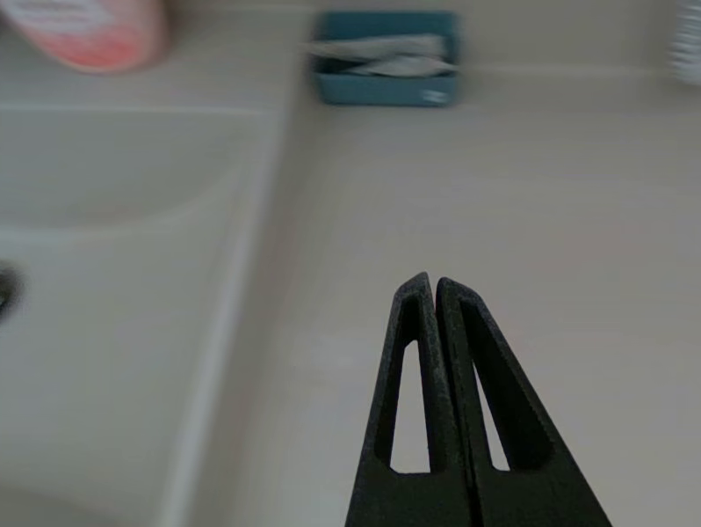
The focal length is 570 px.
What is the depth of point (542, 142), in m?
0.458
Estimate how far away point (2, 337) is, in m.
0.500
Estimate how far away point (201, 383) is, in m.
0.335
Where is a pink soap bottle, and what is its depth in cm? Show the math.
Location: (104, 36)
Edges: (27, 36), (166, 36)
Size in the image = 166 − 27 = 139 px
Real size ≈ 10.4 cm
Depth = focal length × real size / size in the image = 570 × 10.4 / 139 = 42.6 cm
